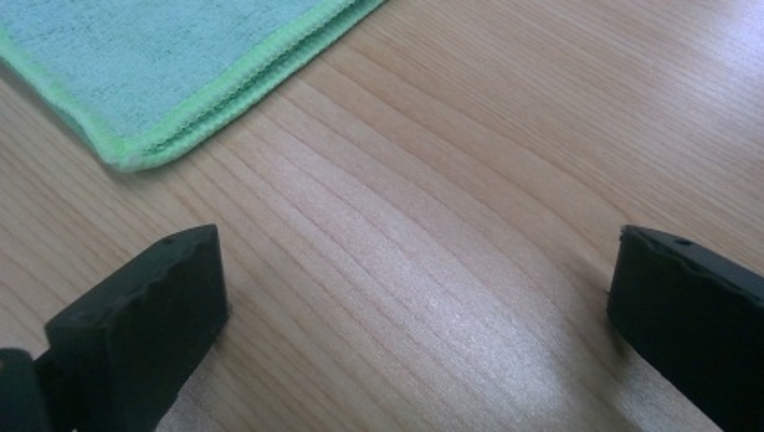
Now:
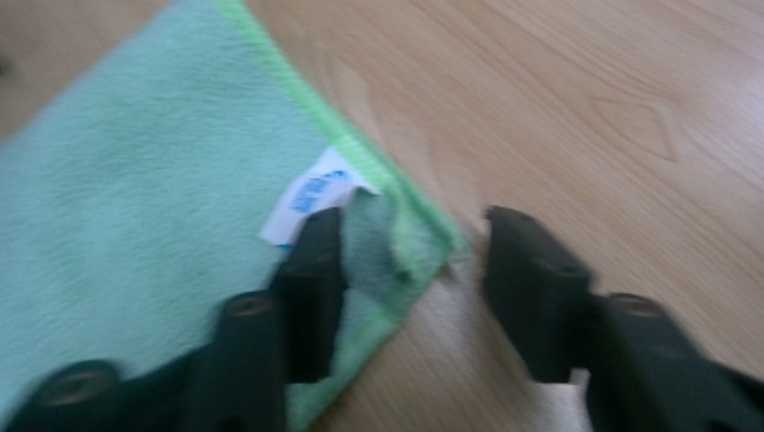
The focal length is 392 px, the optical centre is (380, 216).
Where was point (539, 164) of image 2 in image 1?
out of view
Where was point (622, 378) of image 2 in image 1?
on the gripper
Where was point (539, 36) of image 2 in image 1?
out of view
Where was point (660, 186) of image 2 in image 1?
out of view
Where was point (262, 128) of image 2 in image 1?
out of view
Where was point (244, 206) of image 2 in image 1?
out of view
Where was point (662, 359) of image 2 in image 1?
on the gripper
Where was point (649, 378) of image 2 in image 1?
on the gripper
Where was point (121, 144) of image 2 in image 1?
out of view
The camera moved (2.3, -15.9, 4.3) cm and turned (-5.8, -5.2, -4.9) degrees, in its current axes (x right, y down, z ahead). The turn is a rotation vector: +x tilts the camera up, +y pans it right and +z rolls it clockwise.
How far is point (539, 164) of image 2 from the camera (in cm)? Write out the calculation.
In image 1: out of view, so can't triangulate
Estimated depth ≈ 12.2 cm
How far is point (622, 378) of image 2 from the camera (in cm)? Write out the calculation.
In image 1: it moves with the camera, so can't triangulate
Estimated depth ≈ 5.8 cm
